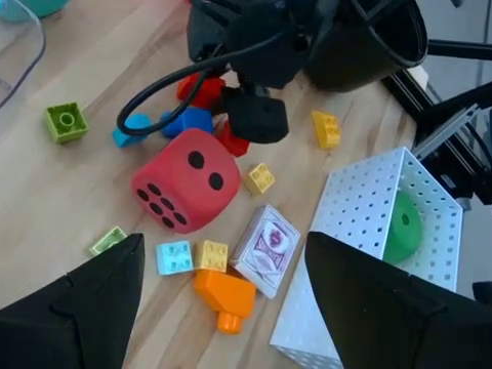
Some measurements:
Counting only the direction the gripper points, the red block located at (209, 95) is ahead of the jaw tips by thirty-three centimetres.
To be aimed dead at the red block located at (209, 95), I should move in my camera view up.
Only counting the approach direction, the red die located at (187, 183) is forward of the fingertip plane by nineteen centimetres.
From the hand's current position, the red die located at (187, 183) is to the left.
